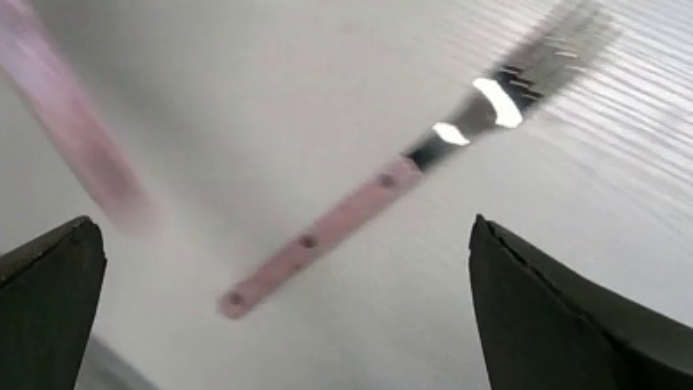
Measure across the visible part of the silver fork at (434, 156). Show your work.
Actual size ≈ 17.2 cm
Edges: (306, 267), (602, 13)
Size in the image = √((602 − 306)² + (267 − 13)²) = 390 px
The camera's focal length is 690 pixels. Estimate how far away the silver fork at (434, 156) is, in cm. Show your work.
Distance = focal length × actual size ÷ size in the image = 690 × 17.2 ÷ 390 = 30.4 cm
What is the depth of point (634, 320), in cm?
9.1
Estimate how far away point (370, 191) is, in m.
0.307
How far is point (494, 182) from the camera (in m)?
0.297
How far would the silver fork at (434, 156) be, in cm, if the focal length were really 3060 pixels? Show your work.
Distance = focal length × actual size ÷ size in the image = 3060 × 17.2 ÷ 390 = 135.0 cm
